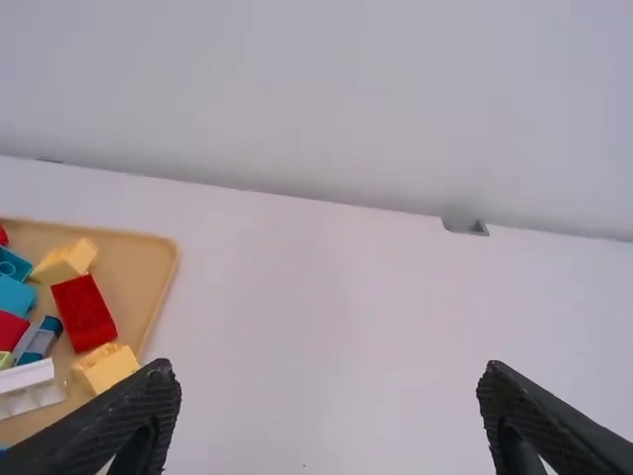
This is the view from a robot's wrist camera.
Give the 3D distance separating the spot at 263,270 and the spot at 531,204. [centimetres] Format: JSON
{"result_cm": 42.0}

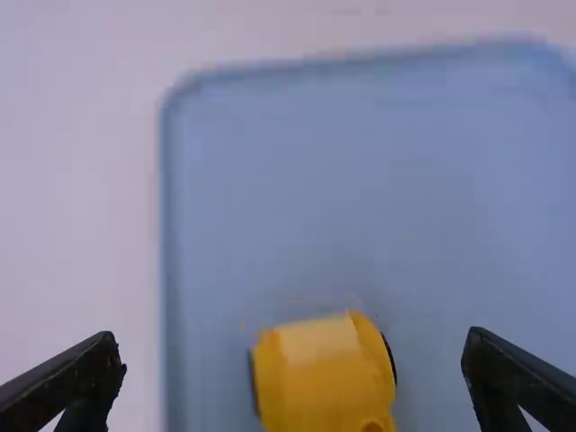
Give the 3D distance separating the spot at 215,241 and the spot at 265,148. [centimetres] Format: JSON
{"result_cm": 7.1}

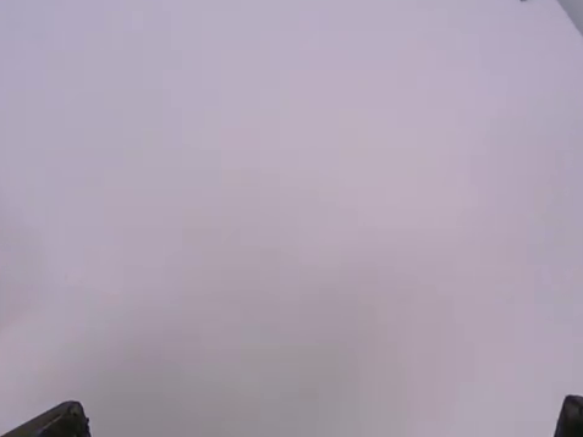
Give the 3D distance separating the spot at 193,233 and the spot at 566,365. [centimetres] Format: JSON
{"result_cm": 20.9}

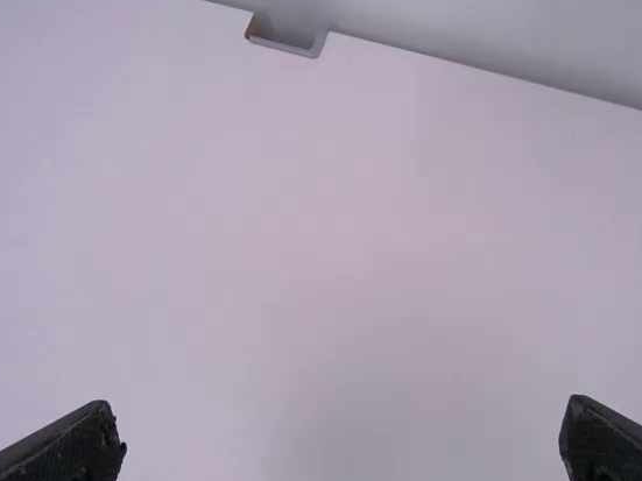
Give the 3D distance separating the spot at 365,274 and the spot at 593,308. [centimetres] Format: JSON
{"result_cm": 15.9}

